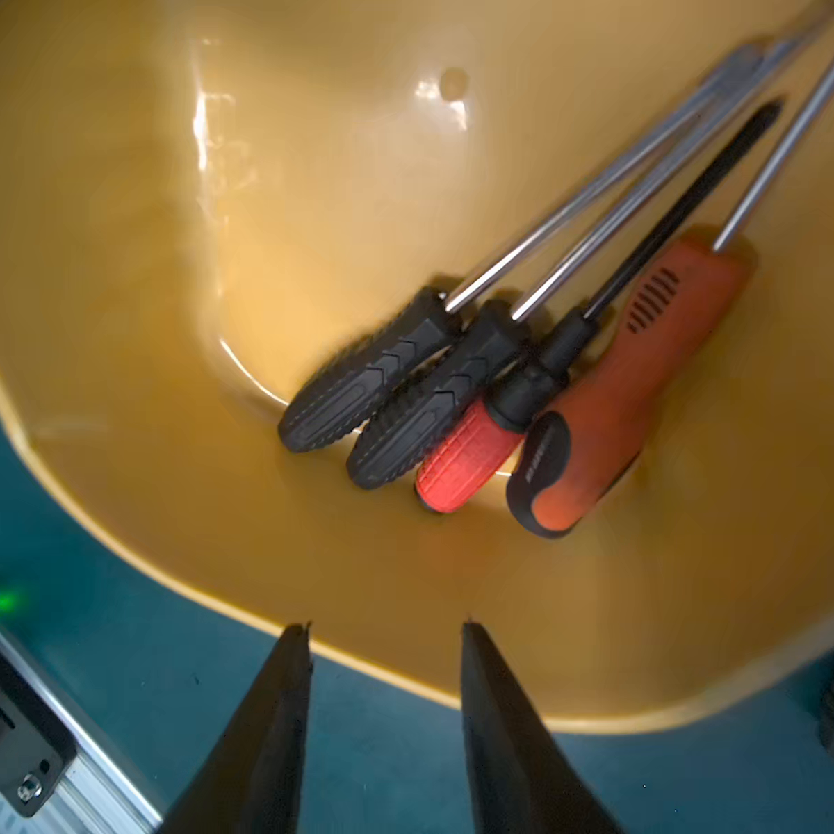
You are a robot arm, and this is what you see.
From the camera's view, which way should the smaller red screwdriver near (465, 456) not be slid if it is meant to get closer to the fat orange screwdriver near (625, 404) sideways: left or right?
A: right
B: left
B
If someone who confuses left with right were asked to point at the object on the right here, which would they point at, the fat orange screwdriver near (625, 404) or the smaller red screwdriver near (465, 456)?
A: the fat orange screwdriver
B: the smaller red screwdriver
B
Splitting the photo down the middle, which half would be wrong to throw away if the part of the storage box near (139, 251) is needed, right or left?
A: right
B: left
B
